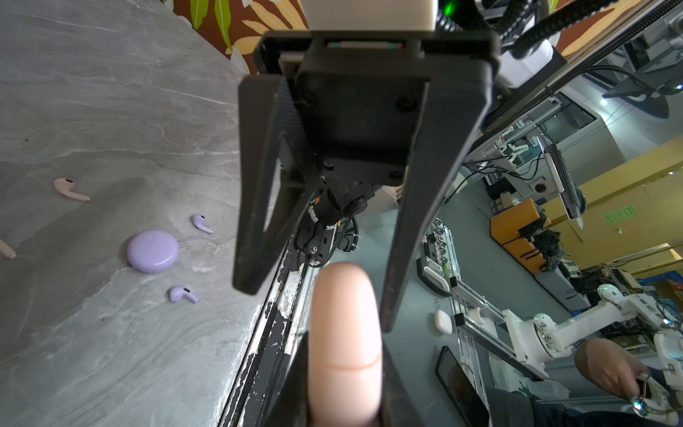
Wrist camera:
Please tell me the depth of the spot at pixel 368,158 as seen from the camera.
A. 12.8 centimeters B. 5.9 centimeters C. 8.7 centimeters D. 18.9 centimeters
A.
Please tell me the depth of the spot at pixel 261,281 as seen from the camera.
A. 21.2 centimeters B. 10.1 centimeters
B.
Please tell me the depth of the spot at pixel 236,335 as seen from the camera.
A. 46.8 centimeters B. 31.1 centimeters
B.
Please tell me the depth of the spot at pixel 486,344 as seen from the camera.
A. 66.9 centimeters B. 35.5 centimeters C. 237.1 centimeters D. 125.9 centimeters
A.
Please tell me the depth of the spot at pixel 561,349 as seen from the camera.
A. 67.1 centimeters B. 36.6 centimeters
A.
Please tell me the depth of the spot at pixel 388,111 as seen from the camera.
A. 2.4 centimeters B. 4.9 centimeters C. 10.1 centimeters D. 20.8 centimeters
C.
